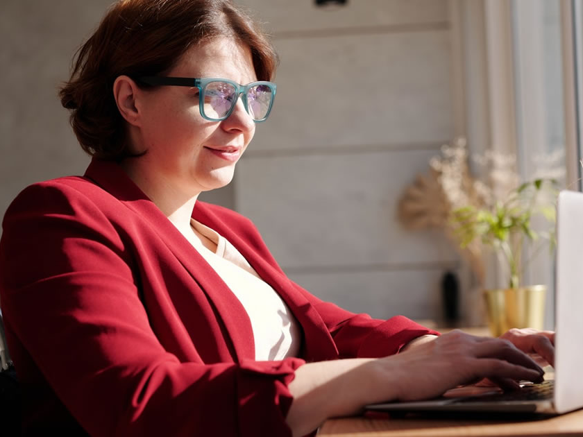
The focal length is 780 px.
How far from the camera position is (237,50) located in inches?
58.0

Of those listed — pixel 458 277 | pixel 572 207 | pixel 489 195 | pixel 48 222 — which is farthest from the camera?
pixel 458 277

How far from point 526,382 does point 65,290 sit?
0.68 m

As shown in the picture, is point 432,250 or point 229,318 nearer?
point 229,318

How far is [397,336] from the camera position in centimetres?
142

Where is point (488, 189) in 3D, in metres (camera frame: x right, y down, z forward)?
(1.00, -0.15, 3.93)

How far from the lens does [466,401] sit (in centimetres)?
90

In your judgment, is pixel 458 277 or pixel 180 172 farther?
pixel 458 277

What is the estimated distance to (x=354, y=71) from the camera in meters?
4.81

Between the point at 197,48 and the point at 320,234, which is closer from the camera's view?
the point at 197,48

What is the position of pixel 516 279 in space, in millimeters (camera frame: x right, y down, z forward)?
(790, 215, 2722)

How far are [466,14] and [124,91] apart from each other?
3598 millimetres

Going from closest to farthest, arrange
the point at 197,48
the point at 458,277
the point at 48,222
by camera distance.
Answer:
1. the point at 48,222
2. the point at 197,48
3. the point at 458,277

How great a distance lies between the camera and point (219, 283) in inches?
50.0

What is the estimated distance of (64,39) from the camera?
207 inches

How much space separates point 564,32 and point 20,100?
12.9 feet

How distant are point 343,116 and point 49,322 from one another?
3942 mm

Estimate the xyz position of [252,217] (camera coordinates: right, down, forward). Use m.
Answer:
(-0.24, -0.01, 4.84)

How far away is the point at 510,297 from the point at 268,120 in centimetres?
251

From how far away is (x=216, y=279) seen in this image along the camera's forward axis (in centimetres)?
127

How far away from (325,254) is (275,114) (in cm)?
92

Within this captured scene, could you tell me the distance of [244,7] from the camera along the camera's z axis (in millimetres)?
1635

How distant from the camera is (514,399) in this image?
889 millimetres
